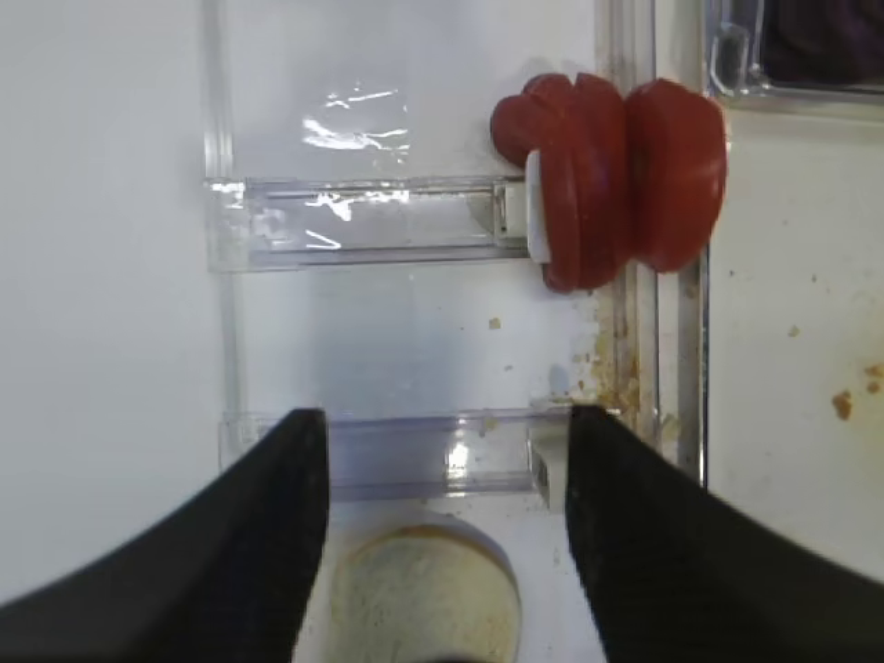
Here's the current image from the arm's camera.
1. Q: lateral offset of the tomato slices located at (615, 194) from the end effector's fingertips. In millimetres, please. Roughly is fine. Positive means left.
-60
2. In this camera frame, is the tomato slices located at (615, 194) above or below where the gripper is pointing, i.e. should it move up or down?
up
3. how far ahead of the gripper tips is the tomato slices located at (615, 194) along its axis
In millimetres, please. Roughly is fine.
129
